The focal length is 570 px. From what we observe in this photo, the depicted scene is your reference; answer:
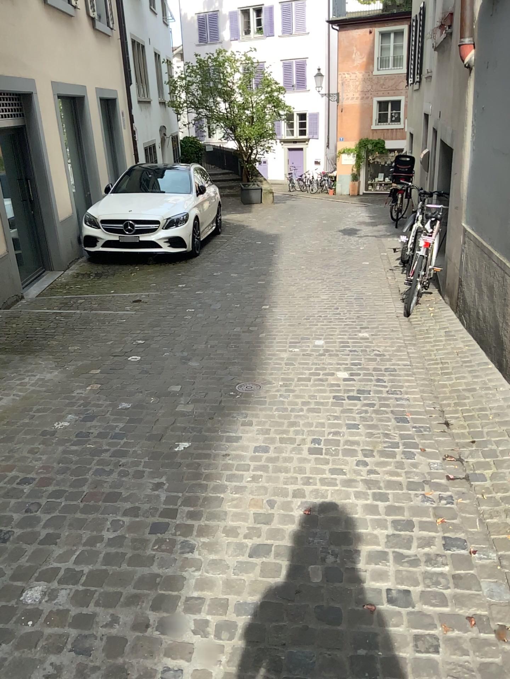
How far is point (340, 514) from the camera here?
2.50 metres

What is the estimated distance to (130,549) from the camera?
2.31 m

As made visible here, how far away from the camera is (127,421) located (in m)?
3.42

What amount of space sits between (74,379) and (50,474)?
132cm

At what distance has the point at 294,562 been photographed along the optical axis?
2.22 meters

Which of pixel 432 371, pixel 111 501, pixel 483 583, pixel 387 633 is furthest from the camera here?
pixel 432 371

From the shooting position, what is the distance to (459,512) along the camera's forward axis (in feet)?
8.16

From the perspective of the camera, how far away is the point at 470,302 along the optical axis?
4566mm

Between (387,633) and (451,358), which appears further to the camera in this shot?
(451,358)

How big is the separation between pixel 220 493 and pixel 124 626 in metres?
0.82

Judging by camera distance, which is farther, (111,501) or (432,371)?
(432,371)

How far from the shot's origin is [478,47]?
4.25 metres

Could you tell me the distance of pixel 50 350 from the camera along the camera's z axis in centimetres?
472

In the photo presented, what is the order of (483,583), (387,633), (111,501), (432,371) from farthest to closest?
1. (432,371)
2. (111,501)
3. (483,583)
4. (387,633)

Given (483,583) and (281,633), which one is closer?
(281,633)

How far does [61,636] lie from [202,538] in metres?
0.65

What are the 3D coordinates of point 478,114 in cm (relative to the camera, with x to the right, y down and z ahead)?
(174, -169, 438)

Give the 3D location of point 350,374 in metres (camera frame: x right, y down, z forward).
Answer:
(0.69, 0.30, 4.04)

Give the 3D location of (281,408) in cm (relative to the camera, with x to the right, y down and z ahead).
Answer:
(17, 48, 355)

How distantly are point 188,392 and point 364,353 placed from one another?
1.46 metres

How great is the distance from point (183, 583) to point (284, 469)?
0.89m

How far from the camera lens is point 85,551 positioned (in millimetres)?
2301

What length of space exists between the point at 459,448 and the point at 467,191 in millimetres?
2567
